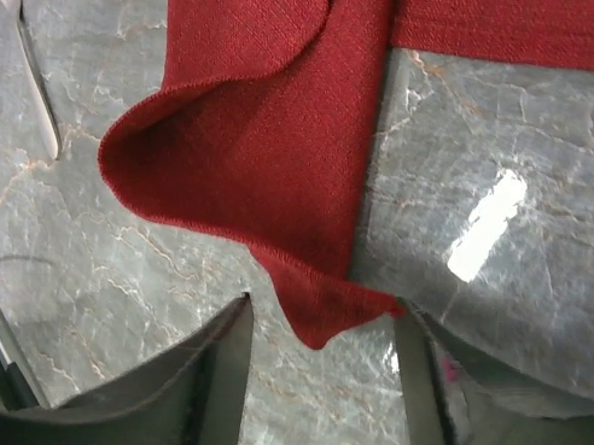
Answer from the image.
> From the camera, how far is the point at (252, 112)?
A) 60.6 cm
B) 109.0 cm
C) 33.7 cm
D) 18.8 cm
D
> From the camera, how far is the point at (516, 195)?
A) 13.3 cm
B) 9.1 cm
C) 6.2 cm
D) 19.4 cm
A
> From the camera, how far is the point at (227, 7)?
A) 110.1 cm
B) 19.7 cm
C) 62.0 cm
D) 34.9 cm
B
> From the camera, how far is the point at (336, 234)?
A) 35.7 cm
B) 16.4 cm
B
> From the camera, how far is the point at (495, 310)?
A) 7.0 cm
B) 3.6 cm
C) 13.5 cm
C
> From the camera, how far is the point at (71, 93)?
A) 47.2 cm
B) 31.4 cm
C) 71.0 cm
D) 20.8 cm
B
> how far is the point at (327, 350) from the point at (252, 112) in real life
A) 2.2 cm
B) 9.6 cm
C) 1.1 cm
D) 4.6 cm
B
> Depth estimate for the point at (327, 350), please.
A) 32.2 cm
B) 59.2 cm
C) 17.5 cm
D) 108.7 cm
C
